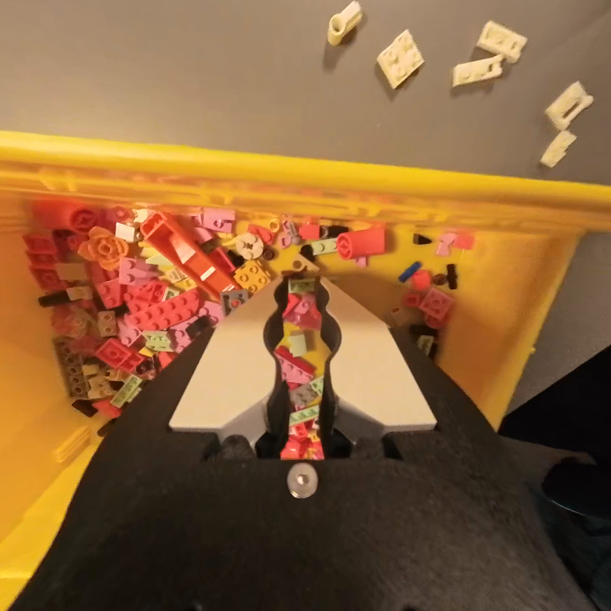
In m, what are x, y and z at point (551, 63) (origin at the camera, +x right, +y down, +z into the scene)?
(0.126, -0.124, 0.132)

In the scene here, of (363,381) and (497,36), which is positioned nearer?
(363,381)

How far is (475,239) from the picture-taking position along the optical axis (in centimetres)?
15.3

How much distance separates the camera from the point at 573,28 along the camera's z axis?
5.01 inches

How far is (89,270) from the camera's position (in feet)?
0.51

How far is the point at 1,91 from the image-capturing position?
5.09 inches

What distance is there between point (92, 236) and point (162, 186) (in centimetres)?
10.5

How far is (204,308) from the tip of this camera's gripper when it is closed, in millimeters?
68

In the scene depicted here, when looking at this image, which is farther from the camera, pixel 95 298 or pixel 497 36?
pixel 95 298

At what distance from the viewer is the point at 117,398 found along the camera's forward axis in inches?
7.34

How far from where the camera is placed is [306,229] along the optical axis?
0.486 feet

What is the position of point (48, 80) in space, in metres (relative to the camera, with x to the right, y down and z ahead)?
(-0.129, -0.113, 0.129)

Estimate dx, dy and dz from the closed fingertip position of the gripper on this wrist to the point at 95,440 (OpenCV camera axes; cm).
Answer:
(-16.7, 12.3, 5.2)

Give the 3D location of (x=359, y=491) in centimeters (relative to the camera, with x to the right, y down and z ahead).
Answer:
(1.0, 3.5, 4.9)

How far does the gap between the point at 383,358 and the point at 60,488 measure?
240mm

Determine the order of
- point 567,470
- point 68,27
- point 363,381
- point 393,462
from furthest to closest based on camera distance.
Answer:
1. point 567,470
2. point 68,27
3. point 363,381
4. point 393,462

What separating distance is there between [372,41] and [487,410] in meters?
0.20

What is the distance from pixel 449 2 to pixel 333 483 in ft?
0.67

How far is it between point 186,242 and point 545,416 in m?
0.45

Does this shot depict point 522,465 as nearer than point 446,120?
No

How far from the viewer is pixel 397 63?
129 mm

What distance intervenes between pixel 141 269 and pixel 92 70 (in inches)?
3.91

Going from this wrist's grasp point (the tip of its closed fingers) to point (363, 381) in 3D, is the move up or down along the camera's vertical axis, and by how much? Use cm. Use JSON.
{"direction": "down", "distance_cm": 3.8}

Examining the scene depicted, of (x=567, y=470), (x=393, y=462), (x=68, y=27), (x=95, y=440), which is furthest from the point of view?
(x=567, y=470)

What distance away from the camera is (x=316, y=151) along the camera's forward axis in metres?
0.14

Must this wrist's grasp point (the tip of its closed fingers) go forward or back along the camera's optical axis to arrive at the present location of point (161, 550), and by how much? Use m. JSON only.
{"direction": "back", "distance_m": 0.111}

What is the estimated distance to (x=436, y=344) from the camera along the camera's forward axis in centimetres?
18.2
